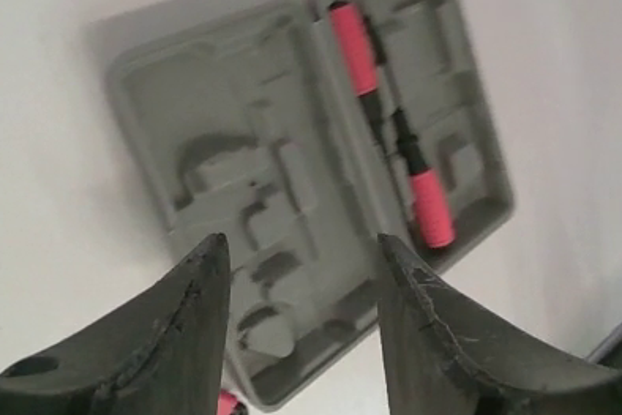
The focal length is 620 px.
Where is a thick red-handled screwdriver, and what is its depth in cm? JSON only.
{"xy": [357, 35], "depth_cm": 36.5}
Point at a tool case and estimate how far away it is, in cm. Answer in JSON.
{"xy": [251, 142], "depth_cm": 34.3}
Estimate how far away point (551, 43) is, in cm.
53.3
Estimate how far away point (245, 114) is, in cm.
33.9
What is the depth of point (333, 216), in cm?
36.7
